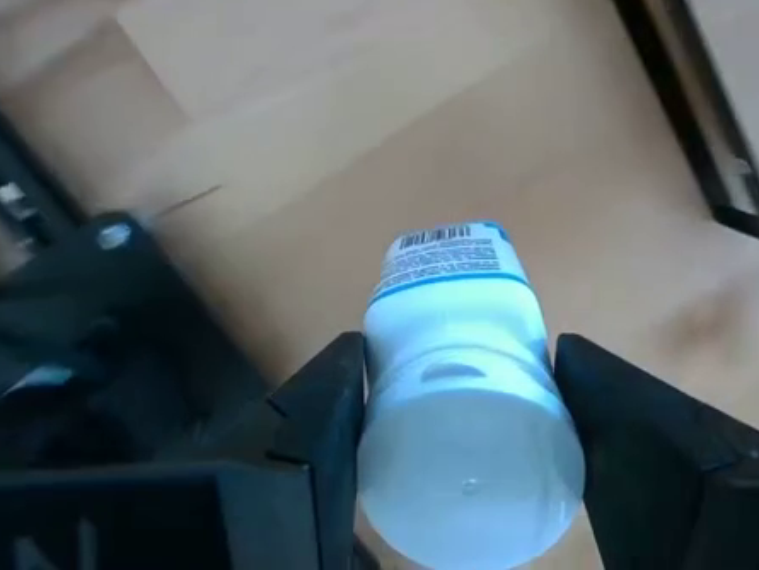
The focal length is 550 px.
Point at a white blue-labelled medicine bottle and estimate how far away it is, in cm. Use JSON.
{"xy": [457, 408], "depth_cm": 8.6}
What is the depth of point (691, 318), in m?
0.273
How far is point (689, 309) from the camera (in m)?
0.271
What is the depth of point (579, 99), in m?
0.234
